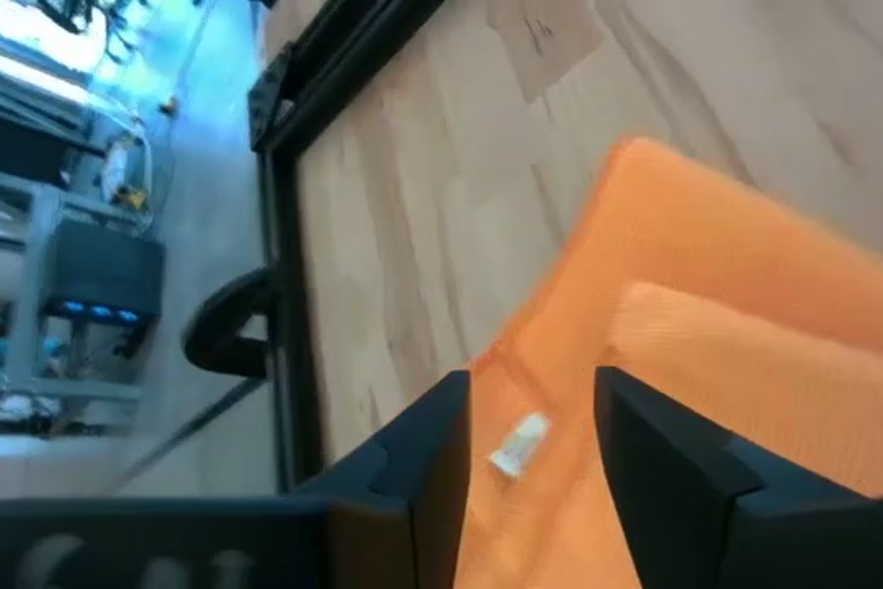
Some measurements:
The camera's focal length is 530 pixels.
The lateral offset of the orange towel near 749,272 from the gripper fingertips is 2.8 in right.
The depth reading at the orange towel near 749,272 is 6.4 in.
